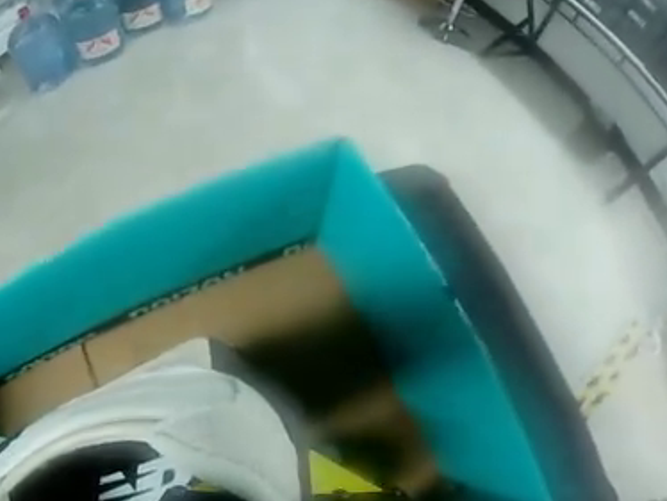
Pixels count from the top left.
need distance the spot at (202, 152) to the spot at (230, 277)
Answer in metres. 1.165 m
need distance the spot at (239, 220) to the spot at (22, 143)
Answer in metres. 1.758 m
need distance the spot at (491, 287) to the spot at (100, 161)
Answer in metres. 1.457 m
What is the distance between the camera and the spot at (22, 143)? Answer in metres. 1.263 m
Is it the case that the spot at (230, 277) lies farther from the camera than the spot at (202, 152)? No
Is the spot at (491, 287) set back farther from the camera than the spot at (45, 230)? No
Looking at this photo, would you say the spot at (100, 161) is nearer to the camera than the spot at (239, 220)? No
